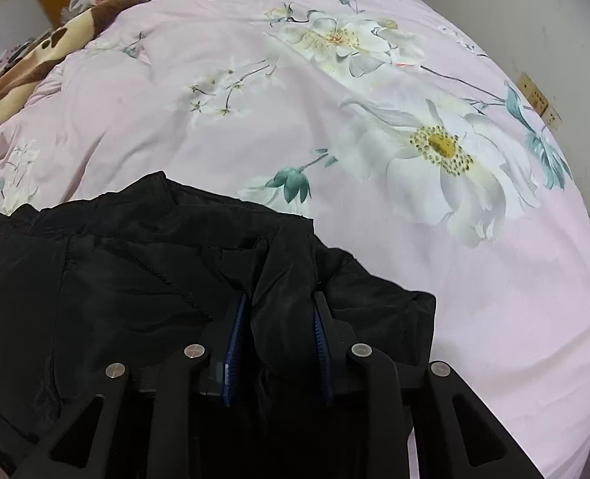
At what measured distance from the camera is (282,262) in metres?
0.11

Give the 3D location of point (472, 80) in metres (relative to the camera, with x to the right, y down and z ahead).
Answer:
(0.189, -0.162, 0.190)

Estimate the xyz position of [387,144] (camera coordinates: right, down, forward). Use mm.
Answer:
(69, -69, 177)

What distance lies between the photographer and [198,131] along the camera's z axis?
233mm

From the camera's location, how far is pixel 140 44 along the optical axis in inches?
13.14

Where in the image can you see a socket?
(539, 97)

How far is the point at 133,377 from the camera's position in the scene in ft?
0.20

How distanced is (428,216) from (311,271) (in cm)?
9.3

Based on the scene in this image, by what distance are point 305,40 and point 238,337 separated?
32.5 centimetres

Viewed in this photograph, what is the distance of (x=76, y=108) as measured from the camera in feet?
0.94

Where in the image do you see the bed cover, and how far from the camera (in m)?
(363,118), 0.191 m

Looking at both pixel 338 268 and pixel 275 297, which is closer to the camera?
pixel 275 297

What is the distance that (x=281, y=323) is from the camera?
0.10 meters

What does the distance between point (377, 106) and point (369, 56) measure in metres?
0.09

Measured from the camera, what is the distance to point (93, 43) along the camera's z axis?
45.6 centimetres

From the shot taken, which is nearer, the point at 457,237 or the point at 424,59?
the point at 457,237

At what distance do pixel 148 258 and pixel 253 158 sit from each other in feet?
0.41

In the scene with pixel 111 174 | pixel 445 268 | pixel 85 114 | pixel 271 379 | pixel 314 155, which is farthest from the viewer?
pixel 85 114

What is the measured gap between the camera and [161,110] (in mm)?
252
